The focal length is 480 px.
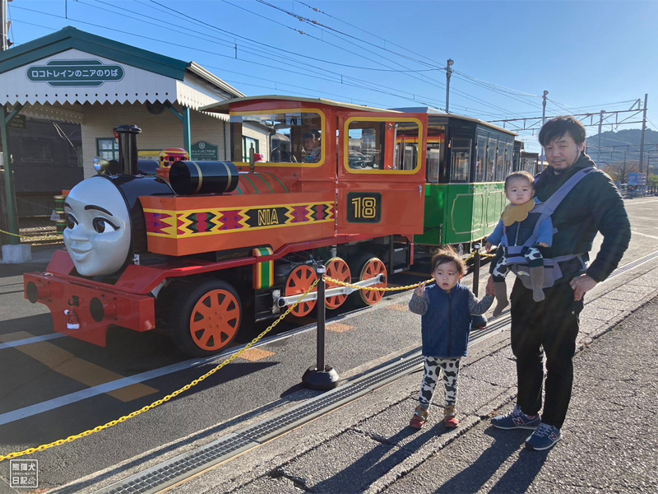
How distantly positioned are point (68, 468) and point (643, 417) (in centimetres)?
389

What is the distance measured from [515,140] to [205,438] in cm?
1081

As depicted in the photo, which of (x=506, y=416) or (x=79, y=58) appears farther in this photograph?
(x=79, y=58)

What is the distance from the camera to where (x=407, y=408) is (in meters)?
3.57

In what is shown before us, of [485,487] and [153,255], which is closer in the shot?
[485,487]

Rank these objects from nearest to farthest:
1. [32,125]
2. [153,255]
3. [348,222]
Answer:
[153,255], [348,222], [32,125]

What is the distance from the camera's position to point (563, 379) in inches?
115

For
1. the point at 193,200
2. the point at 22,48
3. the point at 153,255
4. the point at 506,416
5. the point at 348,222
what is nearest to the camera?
the point at 506,416

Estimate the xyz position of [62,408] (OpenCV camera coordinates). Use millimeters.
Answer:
(-2036, 1233, 3699)

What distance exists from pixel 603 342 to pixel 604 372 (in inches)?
36.4

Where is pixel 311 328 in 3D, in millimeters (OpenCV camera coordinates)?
(-210, 972, 5762)

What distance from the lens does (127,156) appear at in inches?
194

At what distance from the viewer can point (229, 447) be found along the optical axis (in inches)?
122

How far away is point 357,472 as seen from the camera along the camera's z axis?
2797 mm

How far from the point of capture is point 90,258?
464 cm

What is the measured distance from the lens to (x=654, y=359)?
462 cm

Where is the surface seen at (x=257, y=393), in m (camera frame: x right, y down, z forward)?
(-0.58, 1.20, 3.98)

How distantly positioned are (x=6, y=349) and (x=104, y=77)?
599 centimetres

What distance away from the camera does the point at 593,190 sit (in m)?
2.77

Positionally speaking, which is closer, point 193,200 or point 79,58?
point 193,200

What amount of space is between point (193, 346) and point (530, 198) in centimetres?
324

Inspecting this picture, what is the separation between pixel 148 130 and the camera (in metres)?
12.0

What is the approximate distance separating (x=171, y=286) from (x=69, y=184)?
15.9 m
